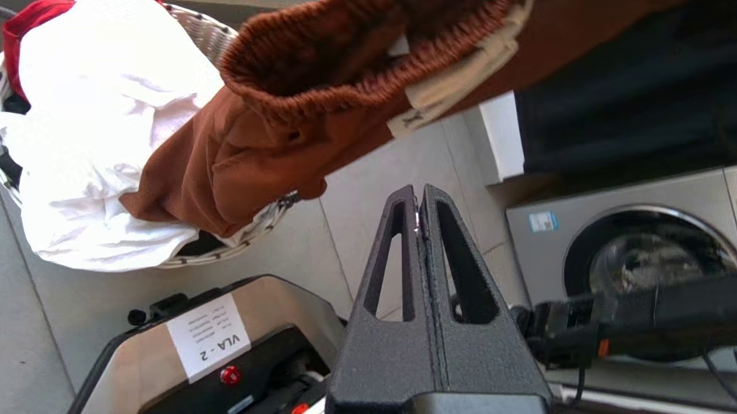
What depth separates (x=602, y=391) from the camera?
1441 mm

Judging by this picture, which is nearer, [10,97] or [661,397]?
[10,97]

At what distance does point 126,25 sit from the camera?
1.620 feet

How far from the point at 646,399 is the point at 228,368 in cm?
138.7

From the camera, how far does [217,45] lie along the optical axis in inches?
27.23

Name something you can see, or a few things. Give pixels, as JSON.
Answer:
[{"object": "laundry basket", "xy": [252, 226]}]

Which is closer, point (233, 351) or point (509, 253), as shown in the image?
point (233, 351)

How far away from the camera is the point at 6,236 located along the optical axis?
0.73 meters

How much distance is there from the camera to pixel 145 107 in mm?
509

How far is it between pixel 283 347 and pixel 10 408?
449 mm

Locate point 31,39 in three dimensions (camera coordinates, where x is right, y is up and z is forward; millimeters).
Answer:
(-368, 183, 464)

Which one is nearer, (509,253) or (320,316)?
(320,316)

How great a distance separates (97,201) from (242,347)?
31.7 centimetres

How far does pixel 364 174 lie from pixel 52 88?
0.86 m

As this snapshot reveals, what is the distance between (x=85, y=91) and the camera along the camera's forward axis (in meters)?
0.48

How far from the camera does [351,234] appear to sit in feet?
3.89

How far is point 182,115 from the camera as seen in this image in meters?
0.54

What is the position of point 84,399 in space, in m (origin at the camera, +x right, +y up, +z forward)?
(-0.381, -0.258, 0.556)
